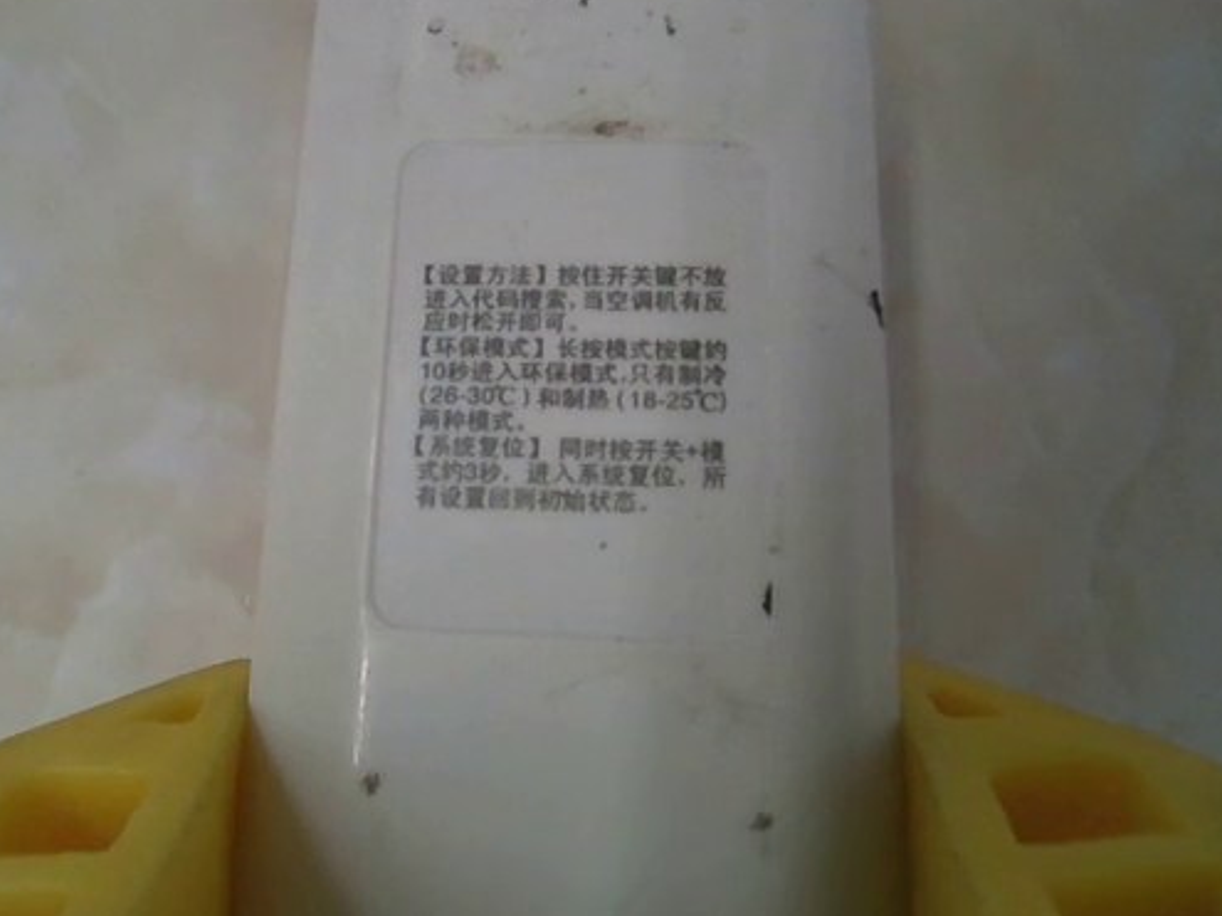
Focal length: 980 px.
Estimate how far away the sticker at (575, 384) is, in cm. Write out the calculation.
Actual size ≈ 4.2 cm
Edge pixels: (570, 632), (581, 141)
Size in the image = √((581 − 570)² + (632 − 141)²) = 491 px
Distance from the camera = focal length × actual size / size in the image = 980 × 4.2 / 491 = 8.4 cm
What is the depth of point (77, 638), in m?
0.119
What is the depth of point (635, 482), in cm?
7.9
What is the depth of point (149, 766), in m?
0.071
